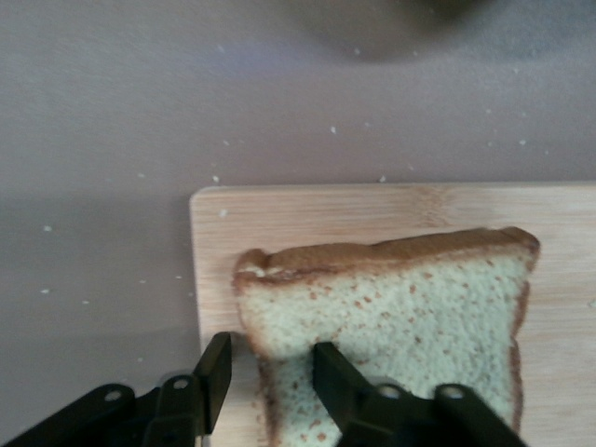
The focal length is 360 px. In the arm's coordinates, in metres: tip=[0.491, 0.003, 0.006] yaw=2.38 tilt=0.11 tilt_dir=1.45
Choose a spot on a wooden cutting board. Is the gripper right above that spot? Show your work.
Wooden cutting board: pixel (219, 270)
Spot straight below the gripper: (276, 356)
Offset right in the picture ≈ -0.023 m
Offset up in the picture ≈ 0.042 m
Picture right, in the arm's axes = (cos(yaw), sin(yaw)) = (cos(2.38), sin(2.38)) = (-0.724, 0.690)
Picture up, in the arm's axes = (-sin(yaw), cos(yaw)) = (-0.690, -0.724)
Move = offset right · picture right + offset up · picture up = -0.023 · (-0.724, 0.690) + 0.042 · (-0.690, -0.724) = (-0.012, -0.046) m
Target = tip + move = (0.491, 0.003) + (-0.012, -0.046) = (0.479, -0.043) m
Length of the move = √((-0.012)² + (-0.046)²) = 0.048 m
Lined up (within 0.02 m)? 0.048 ≥ 0.02, so no
